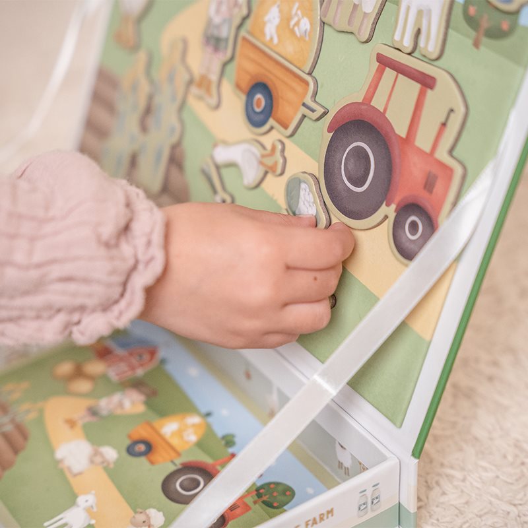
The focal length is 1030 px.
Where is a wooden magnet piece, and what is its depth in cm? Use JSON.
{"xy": [306, 198], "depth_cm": 38.2}
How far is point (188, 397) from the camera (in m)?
0.437
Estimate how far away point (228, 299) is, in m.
0.353
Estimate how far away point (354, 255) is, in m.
0.367
